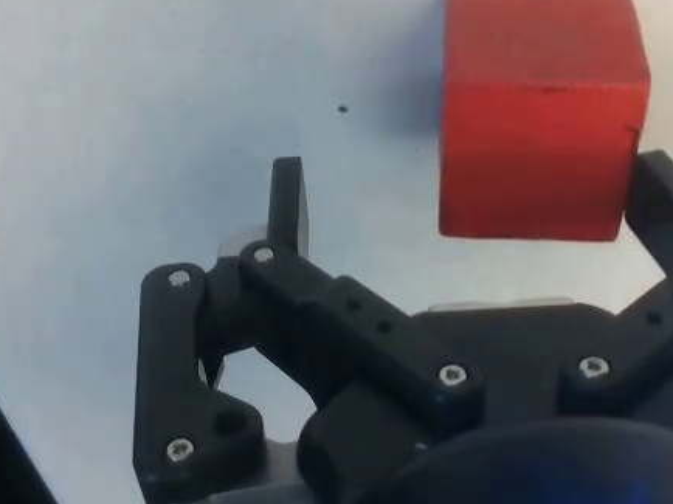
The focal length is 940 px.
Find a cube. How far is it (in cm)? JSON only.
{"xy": [540, 110], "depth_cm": 20.9}
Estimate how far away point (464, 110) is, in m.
0.21
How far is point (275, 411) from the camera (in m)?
0.39
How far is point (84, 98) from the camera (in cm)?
29.3
